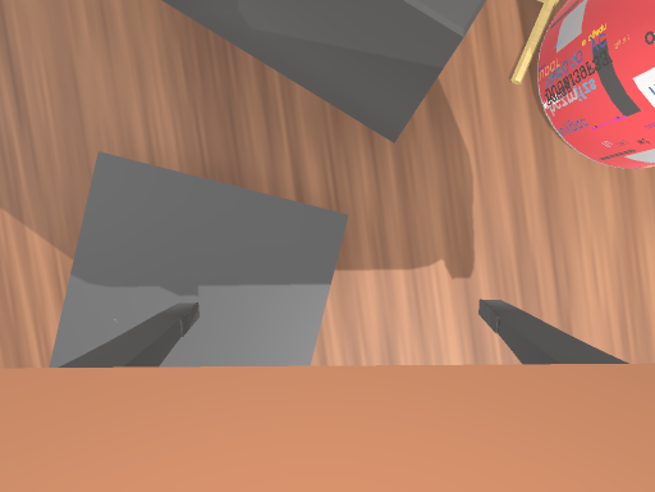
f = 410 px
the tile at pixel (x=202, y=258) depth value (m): 0.16
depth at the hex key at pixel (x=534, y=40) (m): 0.16
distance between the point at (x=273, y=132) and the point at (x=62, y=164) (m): 0.09
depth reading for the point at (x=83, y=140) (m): 0.17
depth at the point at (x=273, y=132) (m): 0.16
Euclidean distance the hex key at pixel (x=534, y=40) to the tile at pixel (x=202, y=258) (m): 0.15
